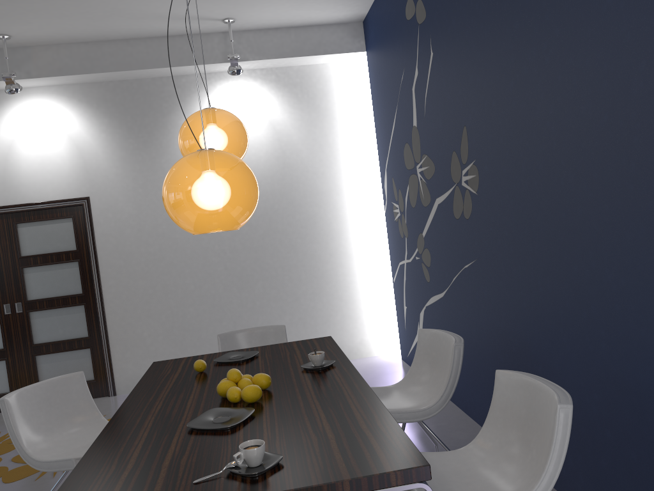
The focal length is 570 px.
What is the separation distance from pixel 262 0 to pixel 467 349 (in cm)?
340

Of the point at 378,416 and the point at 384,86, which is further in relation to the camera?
the point at 384,86

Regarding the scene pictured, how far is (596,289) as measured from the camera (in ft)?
7.74

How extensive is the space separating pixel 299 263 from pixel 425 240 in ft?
6.00

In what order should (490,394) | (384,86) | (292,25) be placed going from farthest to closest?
(292,25) > (384,86) > (490,394)

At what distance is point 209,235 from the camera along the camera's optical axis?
5.93 meters

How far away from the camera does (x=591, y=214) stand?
2.34m

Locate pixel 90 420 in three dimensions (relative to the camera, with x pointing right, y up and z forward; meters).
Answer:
(-1.39, -1.02, 3.32)

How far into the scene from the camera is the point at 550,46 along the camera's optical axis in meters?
2.48

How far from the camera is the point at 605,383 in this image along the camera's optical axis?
2382mm

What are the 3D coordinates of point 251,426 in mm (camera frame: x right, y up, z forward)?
(-283, -683, 2138)

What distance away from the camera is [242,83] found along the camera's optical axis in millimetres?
5937

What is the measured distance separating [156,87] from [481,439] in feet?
15.9

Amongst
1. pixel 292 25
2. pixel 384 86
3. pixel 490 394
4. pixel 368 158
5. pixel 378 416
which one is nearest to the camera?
pixel 378 416

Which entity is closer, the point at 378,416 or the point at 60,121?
the point at 378,416

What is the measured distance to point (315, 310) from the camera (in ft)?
20.0

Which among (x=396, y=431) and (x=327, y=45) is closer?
(x=396, y=431)

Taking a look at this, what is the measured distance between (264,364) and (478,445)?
1234mm

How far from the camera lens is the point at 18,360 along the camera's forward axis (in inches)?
225

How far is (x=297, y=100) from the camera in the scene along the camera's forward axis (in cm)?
602

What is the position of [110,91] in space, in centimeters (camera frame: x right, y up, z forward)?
(-220, 156, 576)

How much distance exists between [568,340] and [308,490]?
5.21 ft

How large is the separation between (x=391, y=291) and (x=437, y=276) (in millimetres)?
1822
